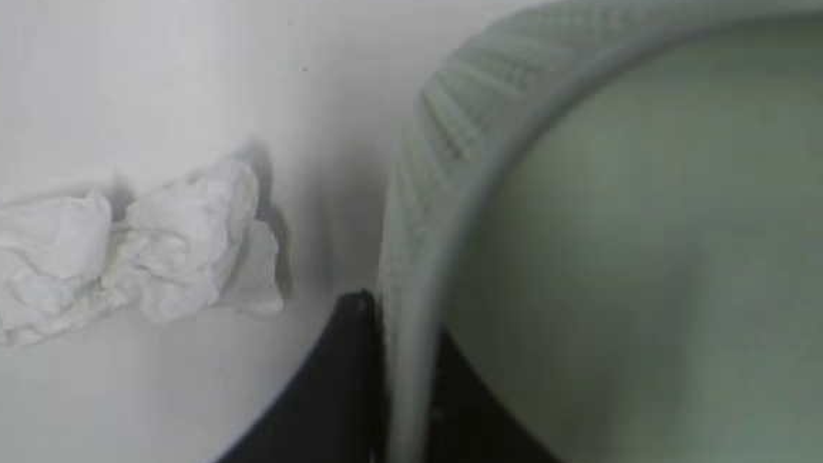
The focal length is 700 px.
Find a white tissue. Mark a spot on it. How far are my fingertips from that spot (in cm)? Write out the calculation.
Where the fingertips would meet: at (384, 354), depth ≈ 12.0 cm
White tissue: at (17, 281), depth ≈ 18.9 cm
Forward = object depth − fingertip depth = 18.9 − 12.0 = 6.9 cm
Right of the fingertips ≈ -9.7 cm
Down from the fingertips ≈ -0.1 cm
Total distance = √(forward² + right² + down²) = √(6.9² + (-9.7)² + (-0.1)²) = 11.9 cm
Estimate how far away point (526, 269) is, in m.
0.16
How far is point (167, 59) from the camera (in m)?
0.20
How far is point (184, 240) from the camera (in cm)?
19.4
